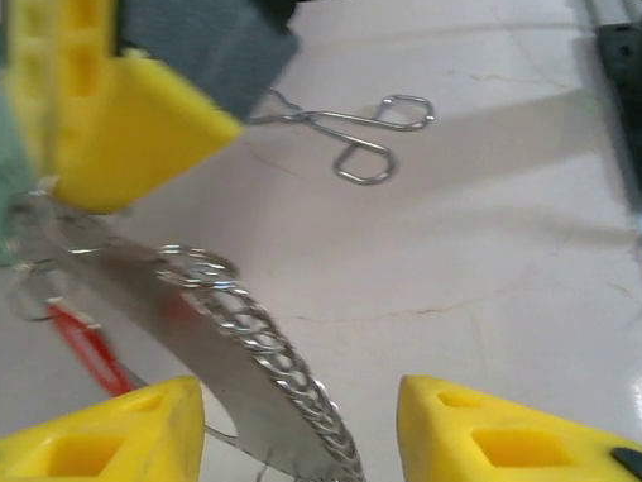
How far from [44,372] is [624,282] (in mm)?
358

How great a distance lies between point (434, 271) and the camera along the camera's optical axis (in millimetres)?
315

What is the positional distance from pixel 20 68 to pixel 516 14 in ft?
1.63

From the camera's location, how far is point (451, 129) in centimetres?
39.6

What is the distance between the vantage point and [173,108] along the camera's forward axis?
98 mm

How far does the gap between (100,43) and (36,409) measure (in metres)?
0.29

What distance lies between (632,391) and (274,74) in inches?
9.30

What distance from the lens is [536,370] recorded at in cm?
26.5

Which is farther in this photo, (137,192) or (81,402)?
(81,402)

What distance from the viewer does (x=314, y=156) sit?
0.41m

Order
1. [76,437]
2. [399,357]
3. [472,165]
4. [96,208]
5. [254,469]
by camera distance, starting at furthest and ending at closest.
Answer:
[472,165] → [399,357] → [254,469] → [96,208] → [76,437]

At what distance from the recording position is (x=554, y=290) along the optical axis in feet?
0.96

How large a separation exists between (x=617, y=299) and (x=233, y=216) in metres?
0.26

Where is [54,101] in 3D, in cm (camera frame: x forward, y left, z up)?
(9.9, 5.6, 2.9)

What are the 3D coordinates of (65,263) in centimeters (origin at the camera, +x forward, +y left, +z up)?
(12.0, 6.4, -0.6)

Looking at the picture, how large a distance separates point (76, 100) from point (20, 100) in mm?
21

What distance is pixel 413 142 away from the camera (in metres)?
0.40

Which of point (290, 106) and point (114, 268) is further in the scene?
point (290, 106)

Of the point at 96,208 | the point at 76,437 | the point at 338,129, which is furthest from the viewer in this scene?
the point at 338,129

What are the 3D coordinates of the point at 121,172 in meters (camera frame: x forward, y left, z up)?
(0.105, 0.043, 0.015)

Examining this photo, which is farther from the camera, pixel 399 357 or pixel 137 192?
pixel 399 357

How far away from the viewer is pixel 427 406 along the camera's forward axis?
7.9 cm

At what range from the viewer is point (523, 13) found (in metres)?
0.49
